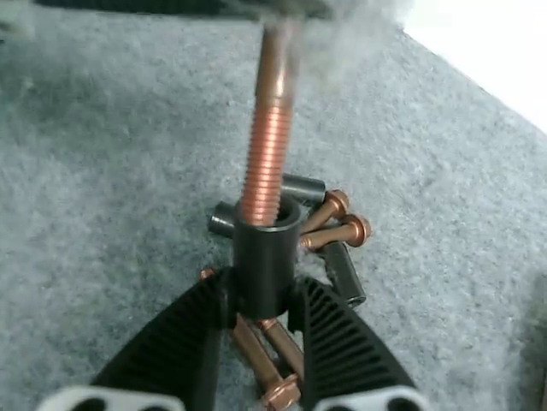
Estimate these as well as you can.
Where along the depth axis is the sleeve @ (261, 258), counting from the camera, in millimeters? I'd estimate 109 millimeters.
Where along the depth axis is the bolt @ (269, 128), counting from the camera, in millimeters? I'd estimate 103 millimeters.
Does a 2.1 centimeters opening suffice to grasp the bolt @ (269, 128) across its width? Yes.
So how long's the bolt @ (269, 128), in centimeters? 5.1 centimeters, roughly.
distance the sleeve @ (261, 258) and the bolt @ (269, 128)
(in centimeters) roughly 3.6 centimeters
